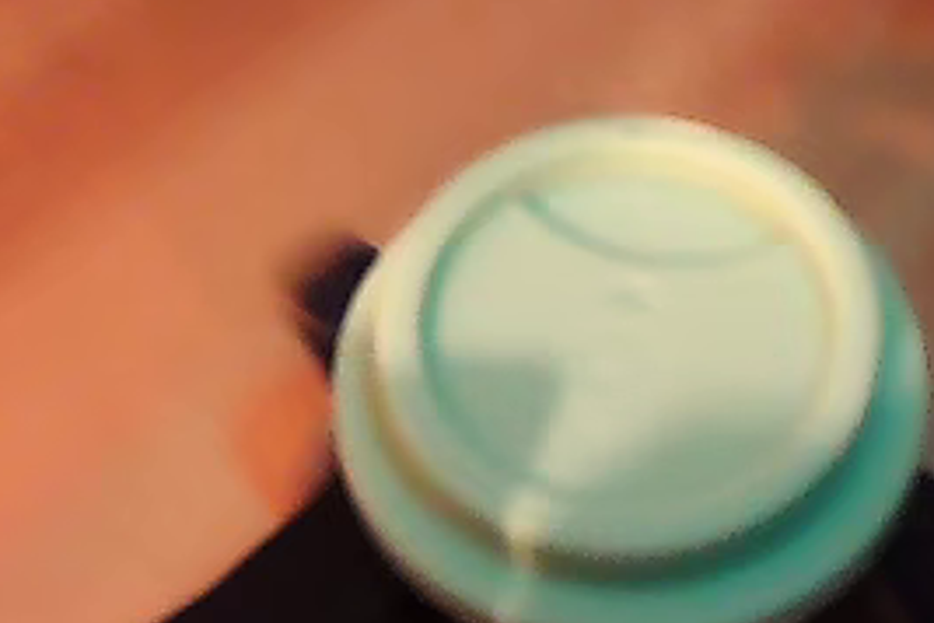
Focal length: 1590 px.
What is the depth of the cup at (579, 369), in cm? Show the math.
Real size ~ 3.1 cm
Edges: (421, 211), (817, 607)
Apparent size = sqrt((817 - 421)**2 + (607 - 211)**2) = 560 px
Depth = focal length * real size / apparent size = 1590 * 3.1 / 560 = 8.8 cm
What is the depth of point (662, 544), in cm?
8.1
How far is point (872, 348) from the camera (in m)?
0.088
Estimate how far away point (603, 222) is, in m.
0.094
